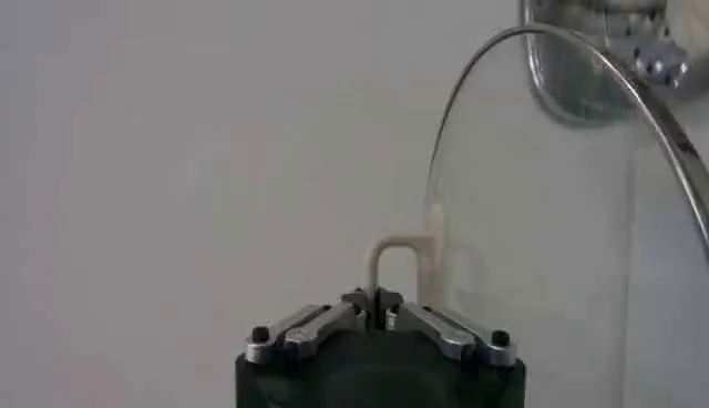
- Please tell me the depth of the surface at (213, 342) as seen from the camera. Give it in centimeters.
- 51.2 centimeters
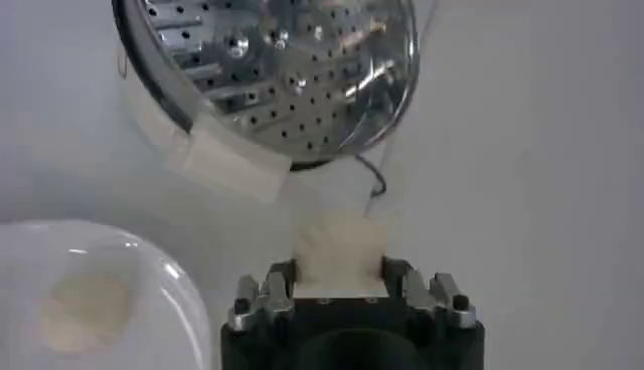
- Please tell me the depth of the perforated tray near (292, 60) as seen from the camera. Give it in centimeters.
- 35.4 centimeters
